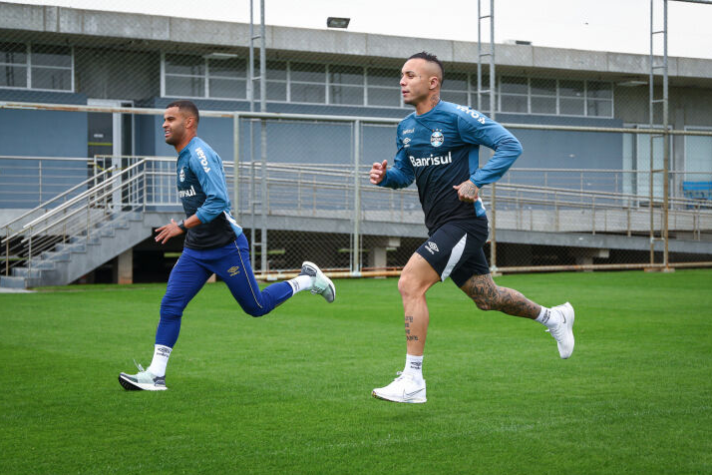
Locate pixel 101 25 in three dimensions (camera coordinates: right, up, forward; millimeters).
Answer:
(-7135, 5934, 25781)

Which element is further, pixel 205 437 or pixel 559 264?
pixel 559 264

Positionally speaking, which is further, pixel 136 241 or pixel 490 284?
pixel 136 241

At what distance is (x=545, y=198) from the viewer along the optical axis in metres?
28.2

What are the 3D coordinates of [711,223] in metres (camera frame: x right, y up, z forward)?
(9.75, 0.40, 25.30)

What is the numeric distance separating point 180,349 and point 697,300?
748cm

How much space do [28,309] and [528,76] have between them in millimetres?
24540

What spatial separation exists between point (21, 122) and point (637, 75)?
2134cm

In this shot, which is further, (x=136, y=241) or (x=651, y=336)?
(x=136, y=241)

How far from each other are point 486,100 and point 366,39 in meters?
5.54

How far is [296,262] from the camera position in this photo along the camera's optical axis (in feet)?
68.7

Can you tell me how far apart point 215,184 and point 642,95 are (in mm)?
32112

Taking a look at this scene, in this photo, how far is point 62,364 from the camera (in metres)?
7.30

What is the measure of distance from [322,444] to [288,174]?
23.0 meters

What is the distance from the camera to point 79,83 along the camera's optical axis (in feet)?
89.8

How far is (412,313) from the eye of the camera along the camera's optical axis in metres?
5.52

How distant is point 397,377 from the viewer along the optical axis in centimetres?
595

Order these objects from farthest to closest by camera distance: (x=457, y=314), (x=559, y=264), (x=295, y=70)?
(x=295, y=70), (x=559, y=264), (x=457, y=314)

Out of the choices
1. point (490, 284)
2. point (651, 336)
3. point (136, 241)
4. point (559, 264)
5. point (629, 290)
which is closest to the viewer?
point (490, 284)

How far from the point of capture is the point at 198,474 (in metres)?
4.03

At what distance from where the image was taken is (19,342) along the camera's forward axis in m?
8.69

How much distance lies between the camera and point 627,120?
35417mm

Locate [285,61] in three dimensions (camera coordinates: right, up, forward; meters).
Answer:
(-2.27, 5.68, 29.71)
